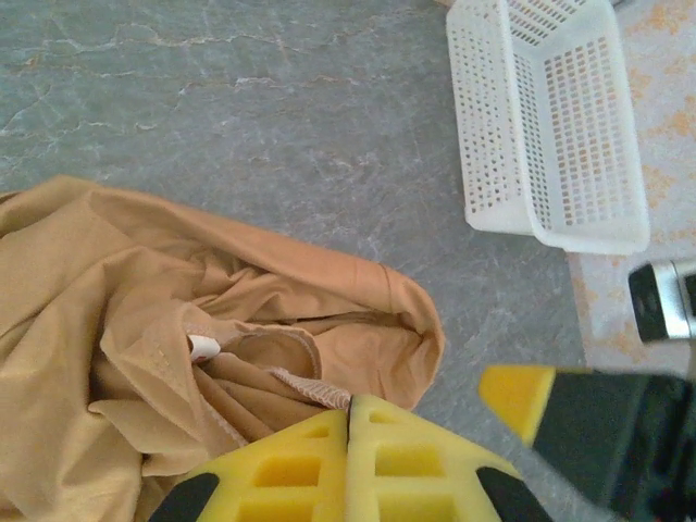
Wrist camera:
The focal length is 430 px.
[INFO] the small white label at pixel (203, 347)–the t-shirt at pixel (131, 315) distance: 44 mm
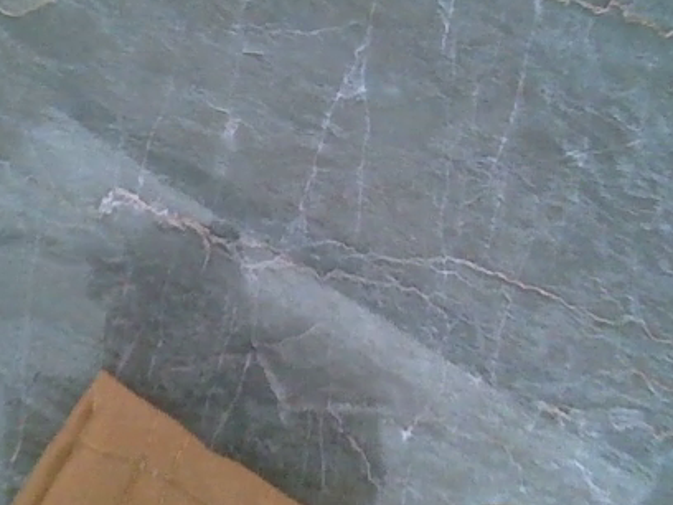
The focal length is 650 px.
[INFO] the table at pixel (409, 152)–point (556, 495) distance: 79 mm
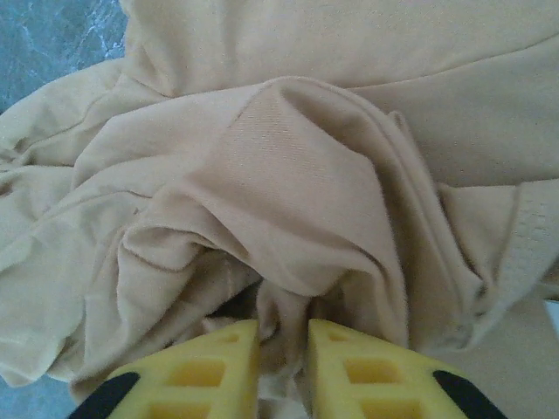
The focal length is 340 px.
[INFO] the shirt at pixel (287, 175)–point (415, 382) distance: 53 mm
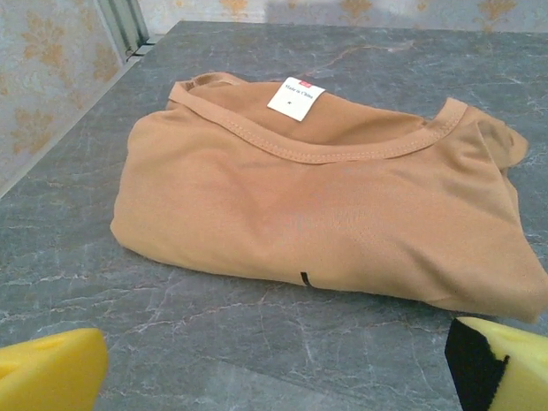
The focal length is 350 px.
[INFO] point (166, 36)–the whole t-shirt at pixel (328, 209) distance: 354 mm
